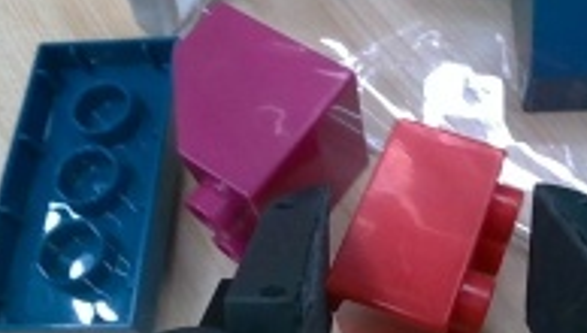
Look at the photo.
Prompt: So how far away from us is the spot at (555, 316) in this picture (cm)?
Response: ~8.3cm

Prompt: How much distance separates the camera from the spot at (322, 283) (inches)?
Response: ~3.2in

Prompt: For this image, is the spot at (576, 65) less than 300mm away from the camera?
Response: Yes

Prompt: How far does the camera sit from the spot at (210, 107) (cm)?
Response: ~11.4cm

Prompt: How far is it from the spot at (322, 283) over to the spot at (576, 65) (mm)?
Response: ~76mm

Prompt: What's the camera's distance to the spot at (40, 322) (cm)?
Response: ~12.6cm

